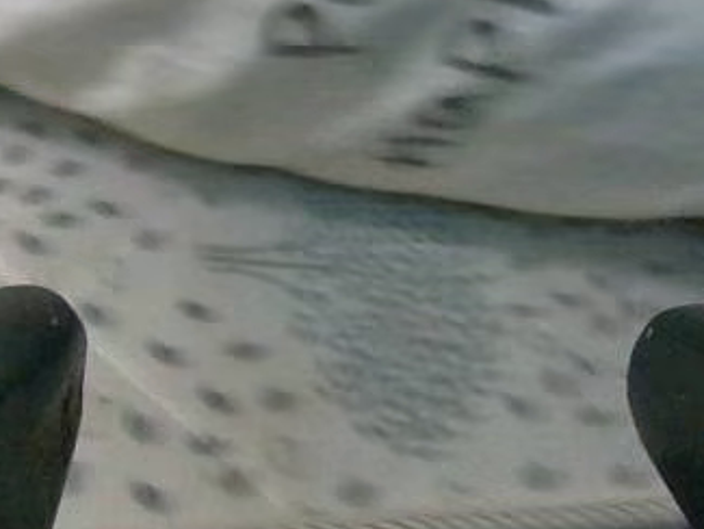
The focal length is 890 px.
Give me the depth of the spot at (x=124, y=14). (in inches) 8
What is the distance between the camera and the spot at (x=434, y=183) (inches)? 10
Tell me if the spot at (x=414, y=172) is nearer to the camera than 7 inches. Return a boolean. False
Can you estimate how far the spot at (x=274, y=48) is from the spot at (x=414, y=172) (inches)? 2
